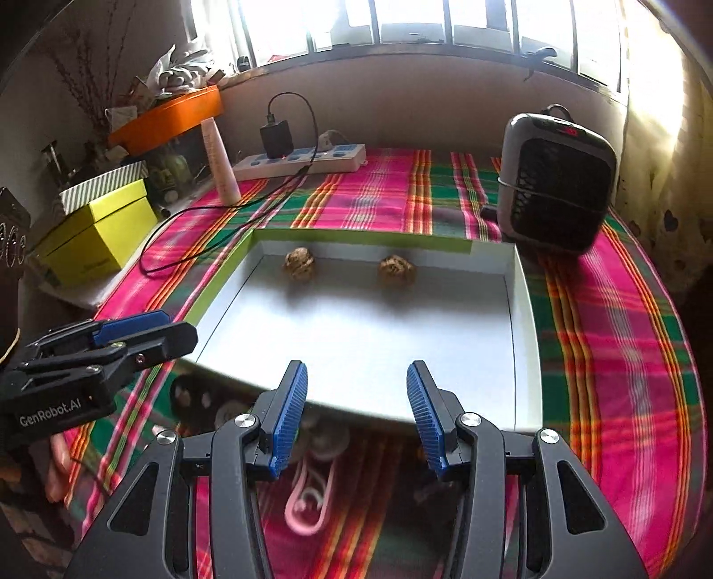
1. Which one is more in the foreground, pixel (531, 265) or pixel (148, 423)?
pixel (148, 423)
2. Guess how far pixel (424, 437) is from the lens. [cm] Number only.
8.3
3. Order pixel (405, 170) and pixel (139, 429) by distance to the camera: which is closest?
pixel (139, 429)
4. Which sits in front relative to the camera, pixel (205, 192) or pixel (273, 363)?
pixel (273, 363)
